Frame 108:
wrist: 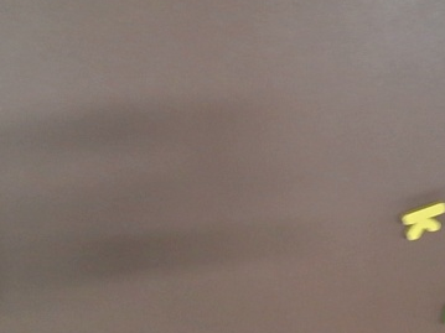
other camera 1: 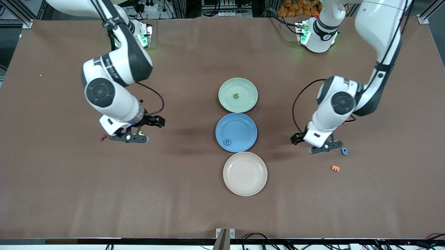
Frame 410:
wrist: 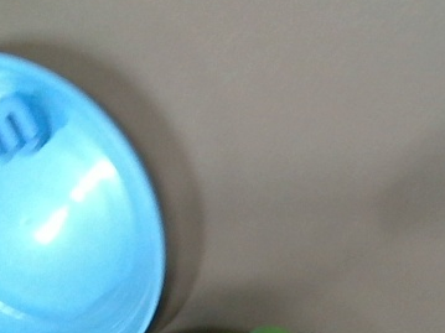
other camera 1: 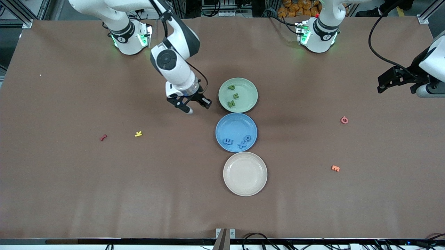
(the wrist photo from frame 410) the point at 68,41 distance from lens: 27.5 cm
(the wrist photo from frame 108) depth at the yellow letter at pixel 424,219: 35.2 cm
